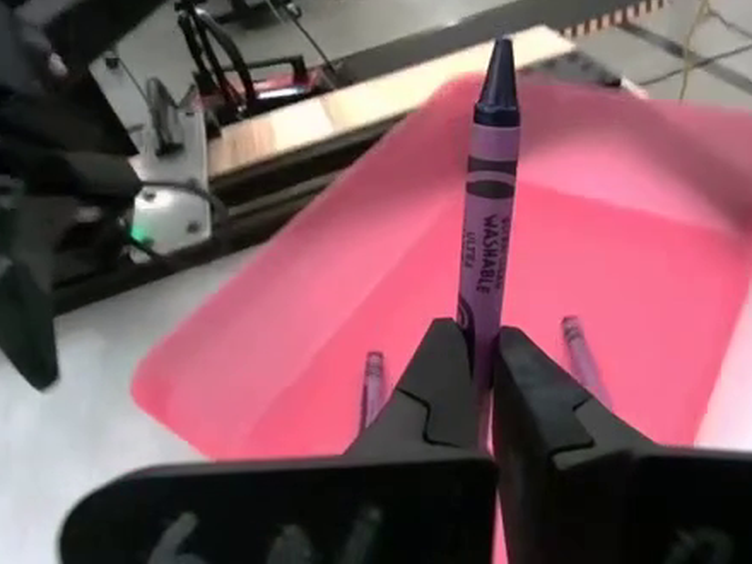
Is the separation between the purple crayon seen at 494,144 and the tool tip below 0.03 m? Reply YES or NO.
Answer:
NO
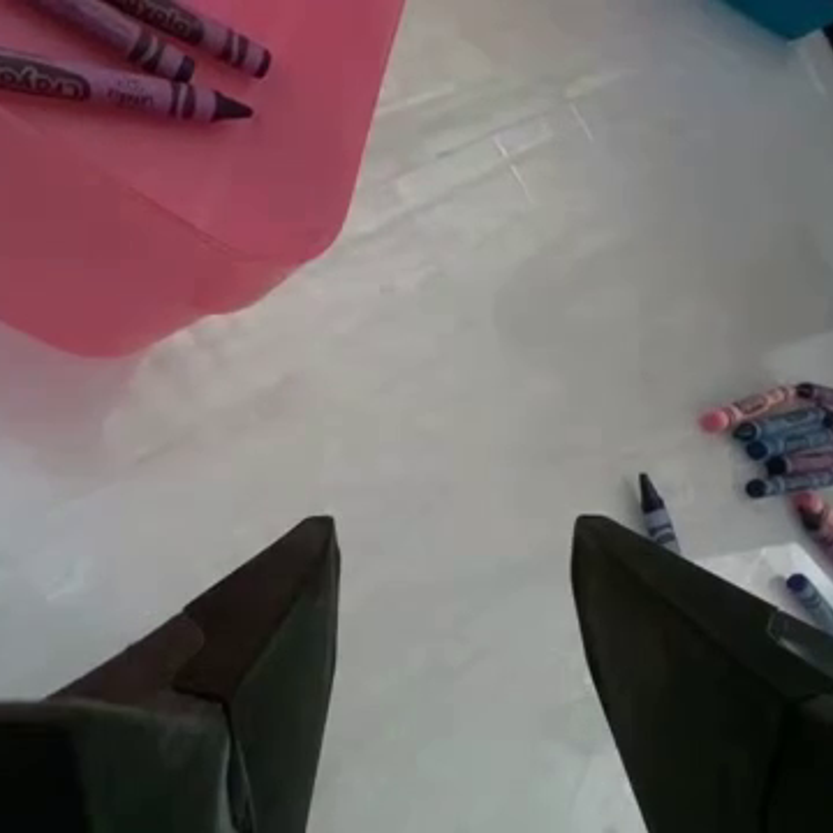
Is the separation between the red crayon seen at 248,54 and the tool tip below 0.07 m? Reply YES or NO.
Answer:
NO
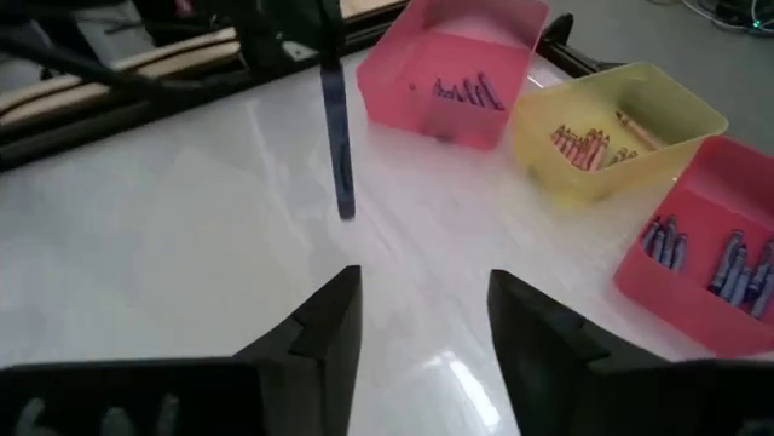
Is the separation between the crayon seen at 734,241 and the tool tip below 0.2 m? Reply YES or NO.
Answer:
NO
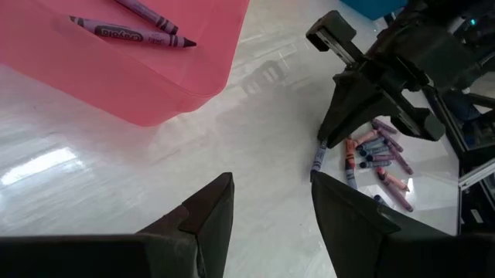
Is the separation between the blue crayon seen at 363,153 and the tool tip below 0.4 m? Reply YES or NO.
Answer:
YES
